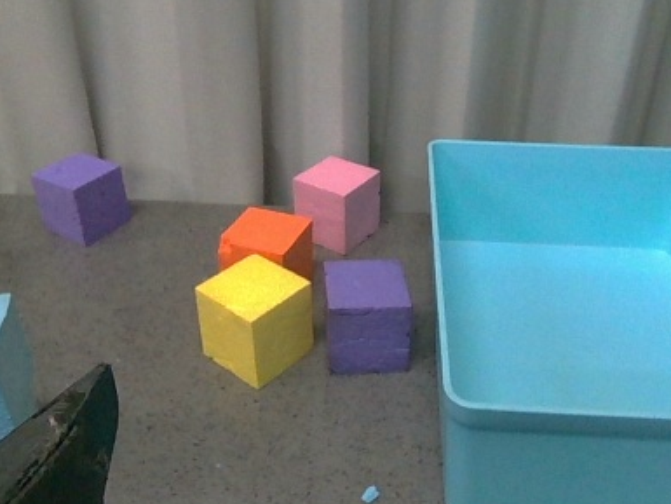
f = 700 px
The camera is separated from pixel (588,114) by 26.4 in.
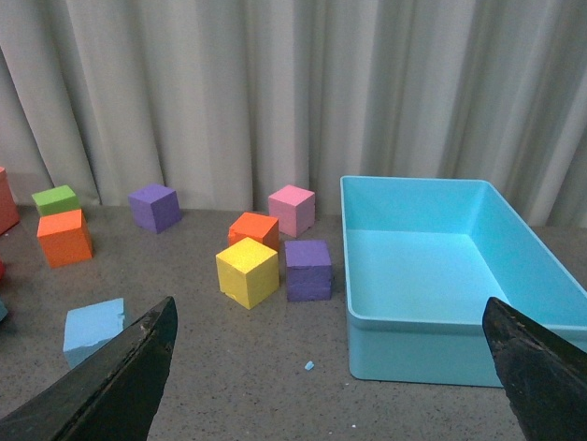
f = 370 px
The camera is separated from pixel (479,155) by 27.3 in.
